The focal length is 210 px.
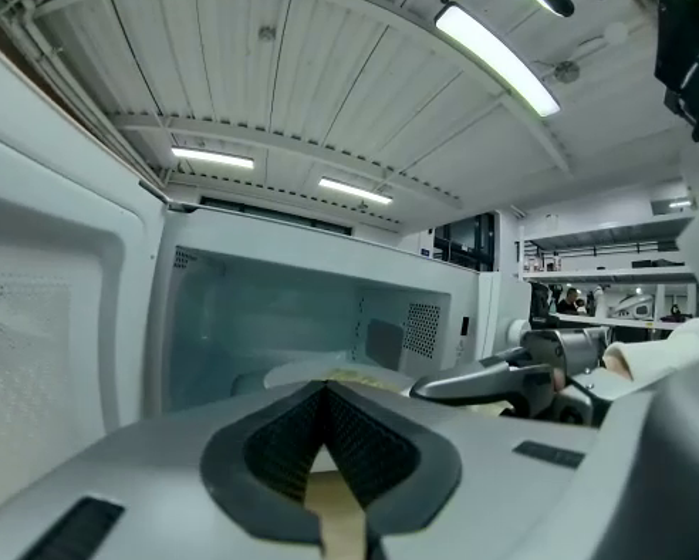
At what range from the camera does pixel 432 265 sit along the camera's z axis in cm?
23.1

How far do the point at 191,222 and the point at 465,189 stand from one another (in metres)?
3.940

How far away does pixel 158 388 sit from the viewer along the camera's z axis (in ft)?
0.412

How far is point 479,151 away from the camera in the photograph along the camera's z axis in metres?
2.241

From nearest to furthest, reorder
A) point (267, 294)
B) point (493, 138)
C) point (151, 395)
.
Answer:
point (151, 395) < point (267, 294) < point (493, 138)

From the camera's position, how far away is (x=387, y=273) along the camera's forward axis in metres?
0.210

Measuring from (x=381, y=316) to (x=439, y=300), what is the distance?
0.448 feet

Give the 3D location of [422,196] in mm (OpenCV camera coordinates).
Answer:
(1230, -1370, 3381)

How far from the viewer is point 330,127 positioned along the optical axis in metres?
2.207

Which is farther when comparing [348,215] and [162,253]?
[348,215]

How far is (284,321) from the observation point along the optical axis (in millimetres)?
434

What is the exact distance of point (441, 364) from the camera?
0.785ft

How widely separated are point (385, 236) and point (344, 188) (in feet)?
6.776

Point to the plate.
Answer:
(311,375)

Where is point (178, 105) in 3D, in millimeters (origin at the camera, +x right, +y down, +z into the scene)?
(-1874, -2010, 1556)

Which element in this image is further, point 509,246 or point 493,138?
point 509,246

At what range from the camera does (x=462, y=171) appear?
8.940 feet

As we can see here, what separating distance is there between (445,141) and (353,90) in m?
1.238
